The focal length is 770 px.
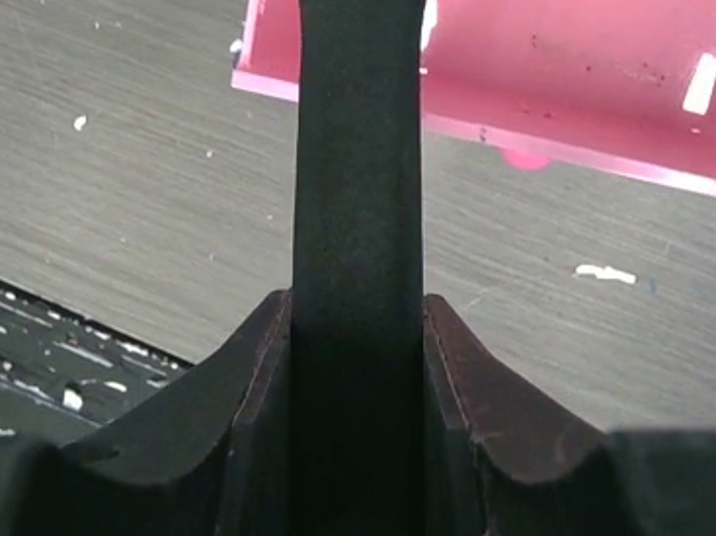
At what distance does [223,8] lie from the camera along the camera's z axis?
40.7 centimetres

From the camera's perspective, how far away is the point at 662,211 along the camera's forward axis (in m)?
0.403

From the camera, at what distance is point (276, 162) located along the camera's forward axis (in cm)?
42.9

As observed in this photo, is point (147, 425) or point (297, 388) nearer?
point (147, 425)

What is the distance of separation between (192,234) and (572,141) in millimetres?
306

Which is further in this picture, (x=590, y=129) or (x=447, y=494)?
(x=590, y=129)

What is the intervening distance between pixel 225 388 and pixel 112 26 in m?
0.379

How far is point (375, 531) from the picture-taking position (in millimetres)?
111

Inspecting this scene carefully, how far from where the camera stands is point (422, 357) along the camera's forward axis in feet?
0.369

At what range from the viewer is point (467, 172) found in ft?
1.356

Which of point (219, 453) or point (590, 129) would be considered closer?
point (219, 453)

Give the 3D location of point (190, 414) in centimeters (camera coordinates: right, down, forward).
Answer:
(-1.8, 1.6, 8.5)

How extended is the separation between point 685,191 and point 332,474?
34.3cm

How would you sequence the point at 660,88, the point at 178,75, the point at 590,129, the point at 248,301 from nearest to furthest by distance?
the point at 590,129 → the point at 660,88 → the point at 178,75 → the point at 248,301

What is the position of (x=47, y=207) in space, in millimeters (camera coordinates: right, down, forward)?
(-187, -37, 461)

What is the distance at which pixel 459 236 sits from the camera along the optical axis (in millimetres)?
426

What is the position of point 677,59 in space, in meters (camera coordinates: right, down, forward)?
(0.098, -0.064, 0.228)

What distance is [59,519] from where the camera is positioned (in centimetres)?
4.3

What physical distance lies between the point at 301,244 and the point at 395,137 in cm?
2.1

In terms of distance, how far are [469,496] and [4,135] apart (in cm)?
45.4

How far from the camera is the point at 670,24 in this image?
0.739 feet

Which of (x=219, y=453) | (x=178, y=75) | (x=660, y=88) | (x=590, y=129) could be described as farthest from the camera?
(x=178, y=75)

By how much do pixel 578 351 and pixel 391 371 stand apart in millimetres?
346
